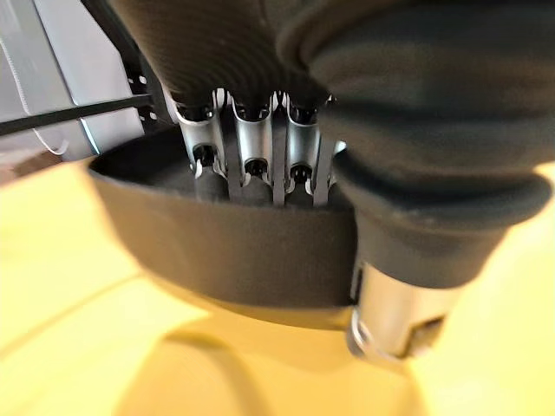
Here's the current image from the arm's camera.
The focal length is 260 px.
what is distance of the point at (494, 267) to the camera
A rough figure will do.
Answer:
I'd say 14 centimetres.
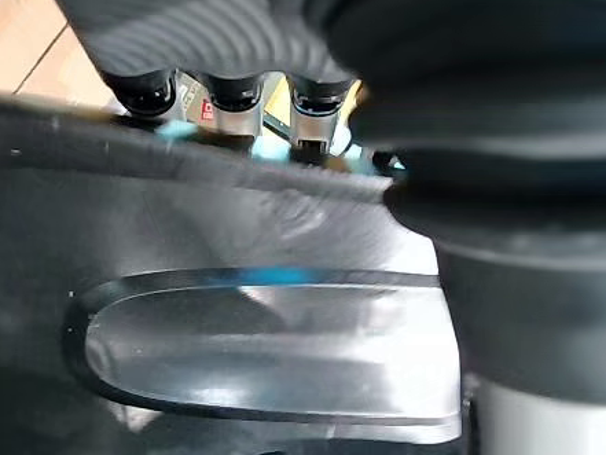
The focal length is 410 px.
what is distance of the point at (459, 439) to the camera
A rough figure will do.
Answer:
I'd say 17 centimetres.
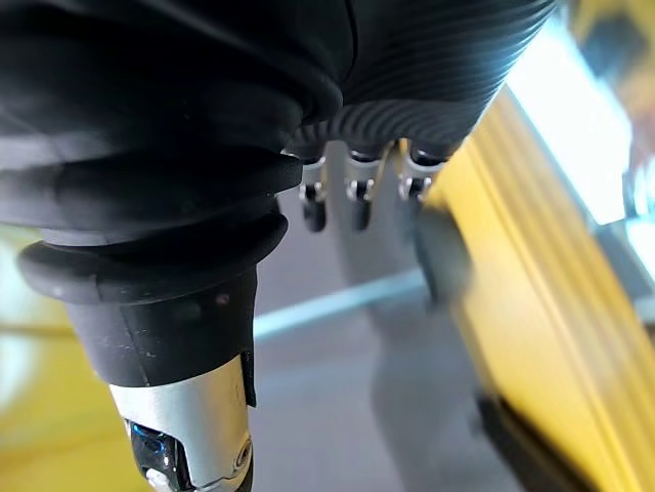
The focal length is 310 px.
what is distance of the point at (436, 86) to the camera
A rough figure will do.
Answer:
I'd say 7 centimetres.
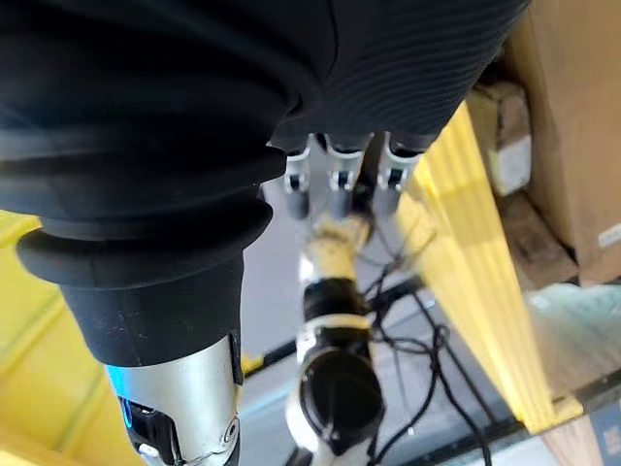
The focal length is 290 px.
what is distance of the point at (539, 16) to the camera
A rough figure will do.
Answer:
I'd say 36 centimetres.
